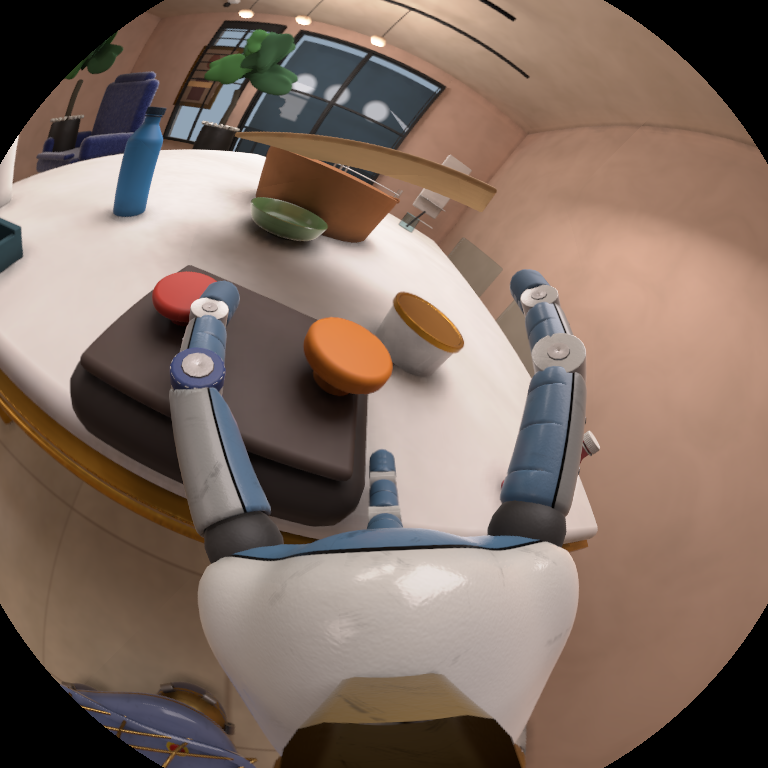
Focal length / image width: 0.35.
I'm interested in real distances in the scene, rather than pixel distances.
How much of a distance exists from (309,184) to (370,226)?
21.2cm

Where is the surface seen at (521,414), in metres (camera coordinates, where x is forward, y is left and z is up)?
(0.494, -0.281, -0.062)

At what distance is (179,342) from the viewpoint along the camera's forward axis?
0.112 metres

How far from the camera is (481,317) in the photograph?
87.2 cm

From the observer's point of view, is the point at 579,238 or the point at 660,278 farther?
the point at 579,238

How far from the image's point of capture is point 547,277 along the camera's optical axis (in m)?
1.522

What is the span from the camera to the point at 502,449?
36.0 cm

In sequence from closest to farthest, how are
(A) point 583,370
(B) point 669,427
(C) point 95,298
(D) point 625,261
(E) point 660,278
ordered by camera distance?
1. (A) point 583,370
2. (C) point 95,298
3. (B) point 669,427
4. (E) point 660,278
5. (D) point 625,261

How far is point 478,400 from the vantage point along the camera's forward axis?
1.372 feet

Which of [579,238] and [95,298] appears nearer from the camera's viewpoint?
[95,298]

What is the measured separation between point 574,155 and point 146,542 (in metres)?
3.788

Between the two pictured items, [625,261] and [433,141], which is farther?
[433,141]

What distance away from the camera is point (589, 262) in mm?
1200

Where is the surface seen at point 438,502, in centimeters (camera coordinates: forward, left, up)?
(23.1, -5.1, -11.2)

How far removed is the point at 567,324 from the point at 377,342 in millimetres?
106

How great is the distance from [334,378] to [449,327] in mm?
287

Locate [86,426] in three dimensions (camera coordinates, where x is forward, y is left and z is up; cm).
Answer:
(7.9, 16.4, -2.3)

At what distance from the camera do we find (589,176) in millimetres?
1234

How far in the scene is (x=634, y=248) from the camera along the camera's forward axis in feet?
2.922

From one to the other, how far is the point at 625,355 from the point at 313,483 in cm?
142.1

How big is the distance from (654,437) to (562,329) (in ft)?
3.971

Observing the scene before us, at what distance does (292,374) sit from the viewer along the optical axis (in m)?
0.145

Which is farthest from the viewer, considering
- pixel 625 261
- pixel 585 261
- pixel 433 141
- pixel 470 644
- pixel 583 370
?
pixel 433 141
